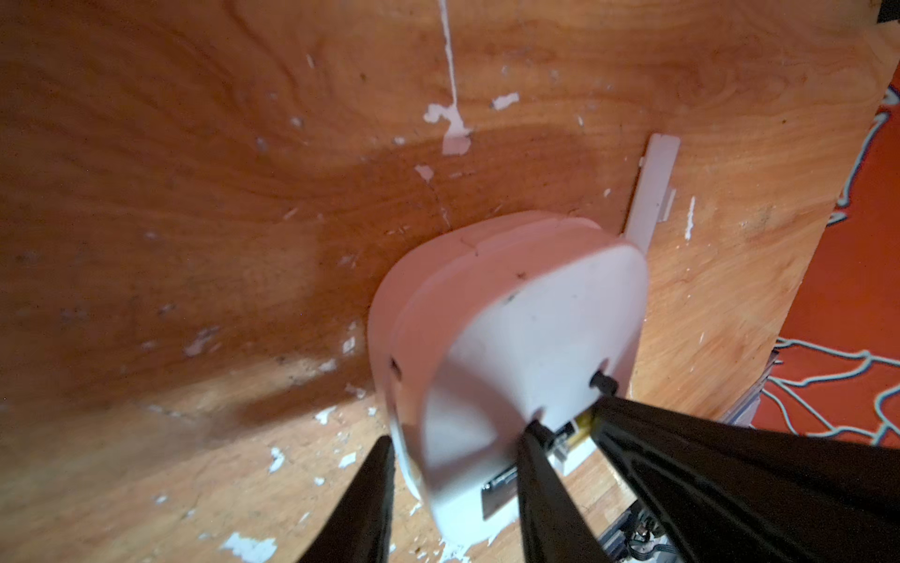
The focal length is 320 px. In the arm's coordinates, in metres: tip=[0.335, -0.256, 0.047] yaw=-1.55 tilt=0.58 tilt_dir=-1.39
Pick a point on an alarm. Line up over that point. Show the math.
Alarm: at (512, 316)
Going straight down, the gripper lands at: (455, 451)
Gap right in the image ≈ 0.008 m
Gap up in the image ≈ 0.046 m
Image right, in the arm's axes = (cos(yaw), sin(yaw)) = (cos(-1.55), sin(-1.55)) = (0.021, -1.000)
Image up, in the arm's axes = (-sin(yaw), cos(yaw)) = (1.000, 0.021)
Move = gap right * image right + gap up * image up = 0.008 * (0.021, -1.000) + 0.046 * (1.000, 0.021) = (0.046, -0.007) m
New position = tip + move = (0.335, -0.256) + (0.046, -0.007) = (0.381, -0.263) m
Length of the move = sqrt(0.046^2 + (-0.007)^2) = 0.047 m
Lined up to begin with (within 0.02 m)? 0.047 >= 0.02, so no
